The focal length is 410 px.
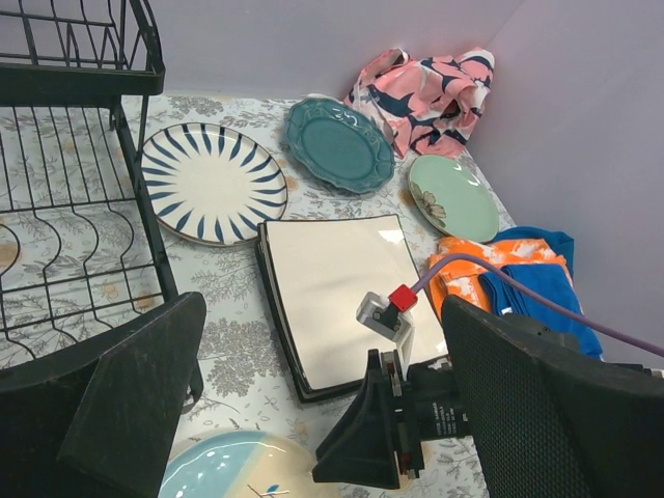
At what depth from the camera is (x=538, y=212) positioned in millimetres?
808

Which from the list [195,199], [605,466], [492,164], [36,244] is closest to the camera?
[605,466]

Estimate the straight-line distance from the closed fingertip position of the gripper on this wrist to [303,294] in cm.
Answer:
33.6

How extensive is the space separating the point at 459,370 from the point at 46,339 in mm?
404

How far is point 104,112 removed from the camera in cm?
54.0

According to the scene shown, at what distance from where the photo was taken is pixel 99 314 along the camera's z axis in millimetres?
418

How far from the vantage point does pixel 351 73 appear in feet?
2.512

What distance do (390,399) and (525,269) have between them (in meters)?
0.381

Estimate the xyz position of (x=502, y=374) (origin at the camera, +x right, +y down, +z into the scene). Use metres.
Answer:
(0.043, 0.029, 0.097)

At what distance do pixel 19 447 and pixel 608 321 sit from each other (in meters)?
0.882

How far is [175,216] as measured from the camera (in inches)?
19.70

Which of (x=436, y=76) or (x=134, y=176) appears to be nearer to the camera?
(x=134, y=176)

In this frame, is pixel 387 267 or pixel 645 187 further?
pixel 645 187

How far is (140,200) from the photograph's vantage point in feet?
1.489

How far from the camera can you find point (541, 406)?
0.260 feet

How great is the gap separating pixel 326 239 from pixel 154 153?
0.828ft

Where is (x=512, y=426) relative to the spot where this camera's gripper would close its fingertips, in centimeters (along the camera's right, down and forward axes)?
(4.4, 2.2, -5.7)

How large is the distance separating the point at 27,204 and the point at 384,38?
617 millimetres

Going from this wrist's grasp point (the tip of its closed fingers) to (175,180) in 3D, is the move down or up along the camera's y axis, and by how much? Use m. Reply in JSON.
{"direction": "up", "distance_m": 0.113}

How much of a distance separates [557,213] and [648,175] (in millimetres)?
156

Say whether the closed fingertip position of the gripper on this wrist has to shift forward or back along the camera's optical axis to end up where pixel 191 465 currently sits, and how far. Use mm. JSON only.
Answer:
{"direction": "forward", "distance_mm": 220}

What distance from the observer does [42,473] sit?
0.068m

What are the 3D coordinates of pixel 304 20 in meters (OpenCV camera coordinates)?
(-0.030, -0.362, 0.628)

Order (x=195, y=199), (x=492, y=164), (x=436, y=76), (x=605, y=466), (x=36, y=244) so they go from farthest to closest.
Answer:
(x=492, y=164) → (x=436, y=76) → (x=195, y=199) → (x=36, y=244) → (x=605, y=466)

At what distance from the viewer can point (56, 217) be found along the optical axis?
448 millimetres

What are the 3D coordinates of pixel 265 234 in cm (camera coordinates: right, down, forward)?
(-7.1, -2.2, 49.4)
